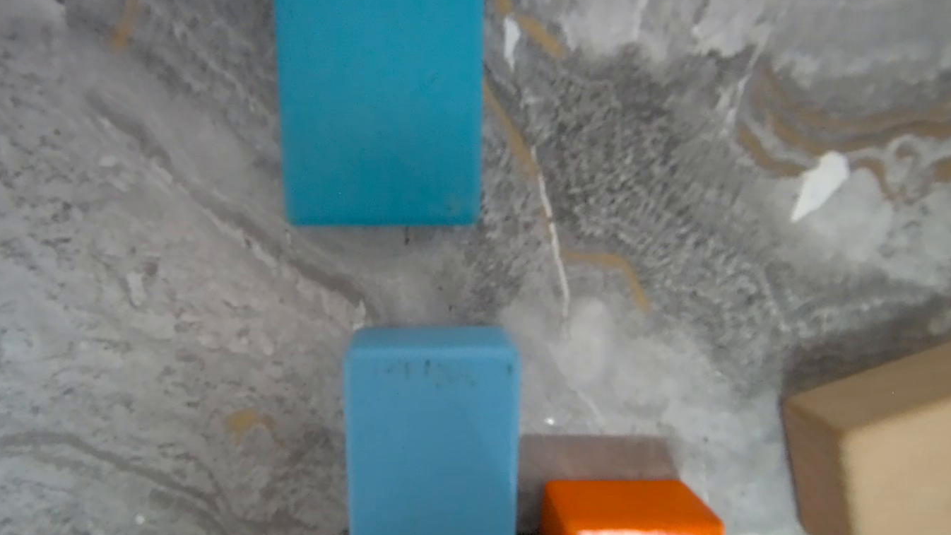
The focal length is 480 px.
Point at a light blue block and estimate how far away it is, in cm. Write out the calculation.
Location: (427, 441)
Endpoints: (350, 514), (515, 514)
Size in pixels = 515 - 350 = 165 px
Physical size ≈ 2.7 cm
Distance = focal length · physical size / size in pixels = 480 · 2.7 / 165 = 7.9 cm
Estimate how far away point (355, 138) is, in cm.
6.5
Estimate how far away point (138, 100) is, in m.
0.078
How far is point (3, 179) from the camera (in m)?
0.079
